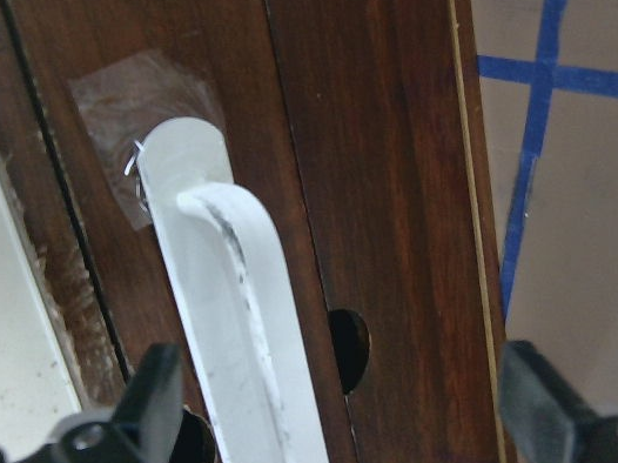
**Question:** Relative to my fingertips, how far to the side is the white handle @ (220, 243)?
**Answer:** Left: 36 mm

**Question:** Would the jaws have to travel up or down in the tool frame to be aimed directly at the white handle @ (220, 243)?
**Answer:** Up

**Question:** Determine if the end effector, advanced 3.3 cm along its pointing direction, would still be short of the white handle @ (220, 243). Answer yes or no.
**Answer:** No

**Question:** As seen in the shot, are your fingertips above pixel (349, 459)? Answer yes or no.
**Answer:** Yes

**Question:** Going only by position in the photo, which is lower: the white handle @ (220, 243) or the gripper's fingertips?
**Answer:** The gripper's fingertips

